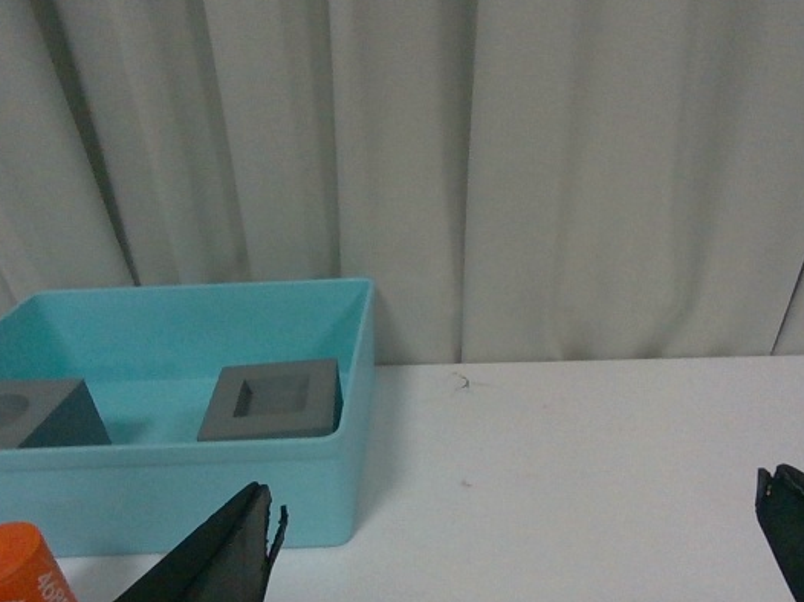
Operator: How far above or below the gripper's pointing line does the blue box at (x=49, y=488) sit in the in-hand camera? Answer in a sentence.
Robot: According to the wrist camera, the blue box sits relative to the claw's center line at 19.4cm down.
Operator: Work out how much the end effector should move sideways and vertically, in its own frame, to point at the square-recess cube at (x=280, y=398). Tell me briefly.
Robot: Shift 13.2cm left and 19.1cm down.
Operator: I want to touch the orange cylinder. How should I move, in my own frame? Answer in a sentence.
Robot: In the tool frame, the orange cylinder is offset from the fingertips by 23.2cm left, 20.2cm down and 13.2cm forward.
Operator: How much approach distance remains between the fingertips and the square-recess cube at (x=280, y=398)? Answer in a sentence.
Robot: In the gripper's forward direction, the gap from the tips to the square-recess cube at (x=280, y=398) measures 30.4cm.
